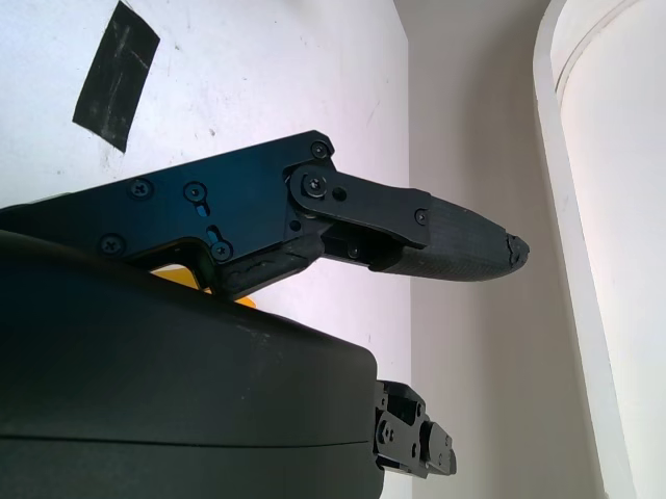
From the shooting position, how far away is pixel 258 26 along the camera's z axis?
1.189 feet

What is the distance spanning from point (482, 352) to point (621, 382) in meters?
0.270

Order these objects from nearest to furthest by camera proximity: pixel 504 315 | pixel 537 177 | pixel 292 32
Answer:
pixel 292 32
pixel 504 315
pixel 537 177

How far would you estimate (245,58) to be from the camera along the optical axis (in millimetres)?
340

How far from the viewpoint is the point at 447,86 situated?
95.8cm

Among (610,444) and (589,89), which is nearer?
(610,444)

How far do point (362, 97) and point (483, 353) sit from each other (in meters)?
0.483

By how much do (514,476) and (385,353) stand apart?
0.296 meters

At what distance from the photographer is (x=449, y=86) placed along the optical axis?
95.8 centimetres

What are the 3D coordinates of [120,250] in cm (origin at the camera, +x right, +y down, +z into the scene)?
(-3.9, 0.0, 7.2)

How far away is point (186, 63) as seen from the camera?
274 millimetres

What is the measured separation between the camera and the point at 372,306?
0.571 metres

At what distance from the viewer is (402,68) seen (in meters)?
0.903

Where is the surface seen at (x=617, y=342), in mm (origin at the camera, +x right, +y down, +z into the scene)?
(523, 174, 768)

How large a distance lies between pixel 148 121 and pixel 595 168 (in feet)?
3.222

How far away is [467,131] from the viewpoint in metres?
0.927

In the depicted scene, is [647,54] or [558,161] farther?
[647,54]

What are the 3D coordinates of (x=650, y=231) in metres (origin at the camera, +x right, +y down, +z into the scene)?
(0.627, -0.040, 0.822)

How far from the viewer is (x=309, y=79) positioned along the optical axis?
45.1cm

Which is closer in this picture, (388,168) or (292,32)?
(292,32)

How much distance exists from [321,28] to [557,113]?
554mm

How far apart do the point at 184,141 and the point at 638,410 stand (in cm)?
85.0

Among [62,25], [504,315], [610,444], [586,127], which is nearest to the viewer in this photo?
[62,25]
